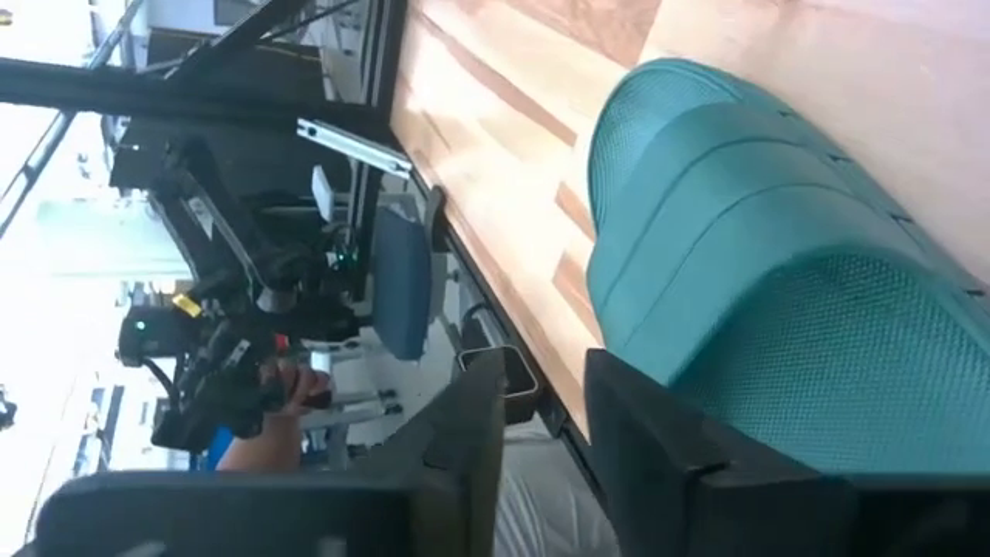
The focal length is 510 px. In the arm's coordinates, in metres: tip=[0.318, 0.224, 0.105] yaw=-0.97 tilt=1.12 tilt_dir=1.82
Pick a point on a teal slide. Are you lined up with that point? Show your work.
Teal slide: pixel (758, 263)
Where the gripper would land if lowered straight down: (717, 348)
Offset right in the image ≈ 0.011 m
Offset up in the image ≈ 0.023 m
Image right, in the arm's axes = (cos(yaw), sin(yaw)) = (cos(-0.97), sin(-0.97)) = (0.565, -0.825)
Image up, in the arm's axes = (-sin(yaw), cos(yaw)) = (0.825, 0.565)
Move = offset right × image right + offset up × image up = 0.011 × (0.565, -0.825) + 0.023 × (0.825, 0.565) = (0.025, 0.004) m
New position = tip + move = (0.318, 0.224) + (0.025, 0.004) = (0.343, 0.228) m
Length of the move = √(0.025² + 0.004²) = 0.025 m
Lined up (within 0.02 m)? 0.025 ≥ 0.02, so no
